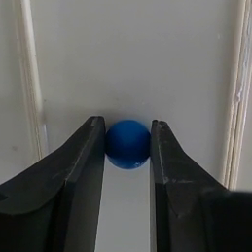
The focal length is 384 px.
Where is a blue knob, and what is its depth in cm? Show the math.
Location: (129, 144)
Opposite edges: (128, 120), (128, 169)
Size in pixels = 169 − 120 = 49 px
Real size ≈ 1.9 cm
Depth = focal length × real size / size in pixels = 384 × 1.9 / 49 = 14.9 cm
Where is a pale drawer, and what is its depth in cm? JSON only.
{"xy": [137, 32], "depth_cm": 13.9}
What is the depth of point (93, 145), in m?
0.117
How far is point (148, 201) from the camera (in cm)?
17.3
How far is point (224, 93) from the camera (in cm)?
15.0
